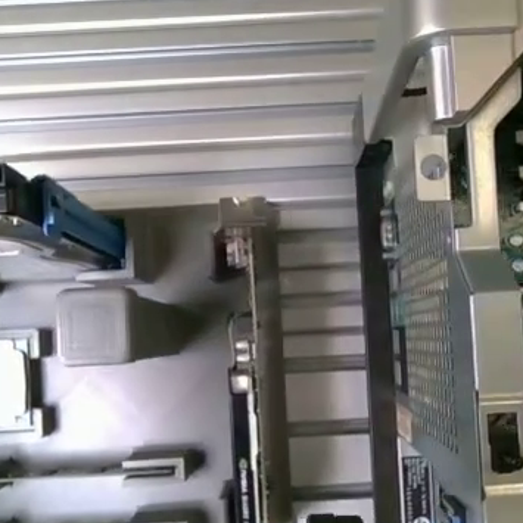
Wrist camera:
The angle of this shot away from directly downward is 9 degrees.
